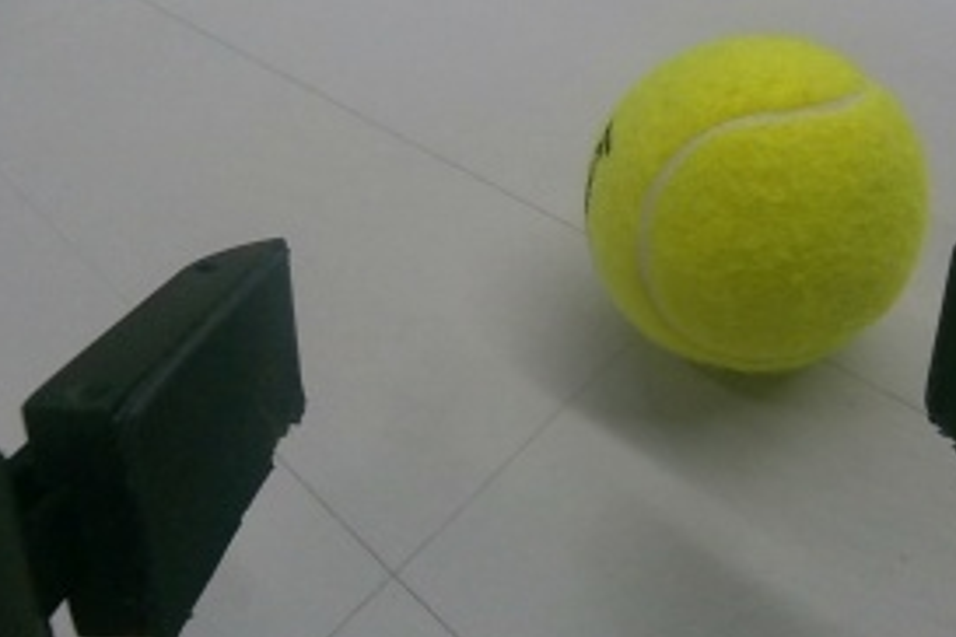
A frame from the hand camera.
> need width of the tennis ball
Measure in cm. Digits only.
6.1
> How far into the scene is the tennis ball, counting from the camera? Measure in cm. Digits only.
12.6
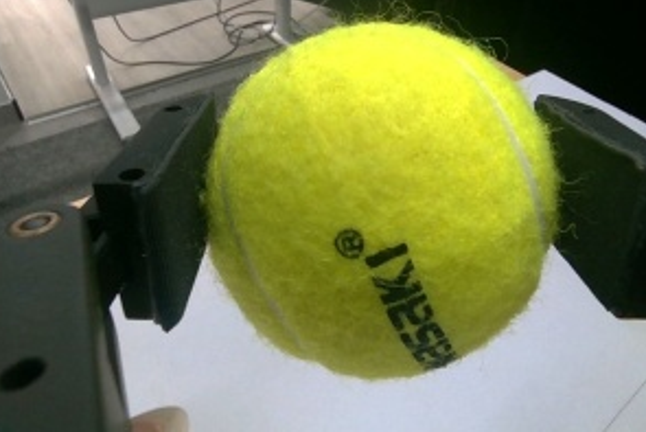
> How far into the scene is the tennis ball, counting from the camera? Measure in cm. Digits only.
7.7
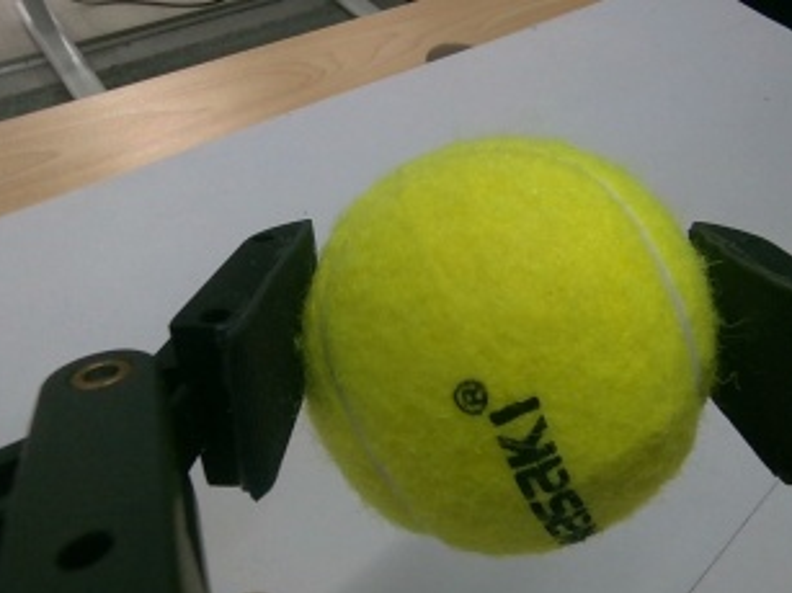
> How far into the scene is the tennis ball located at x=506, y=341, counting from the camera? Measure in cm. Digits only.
7.6
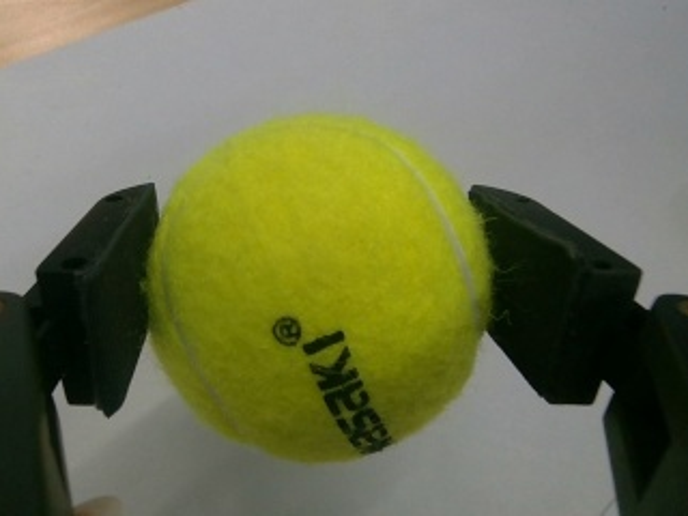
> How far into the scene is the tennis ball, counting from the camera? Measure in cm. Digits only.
7.6
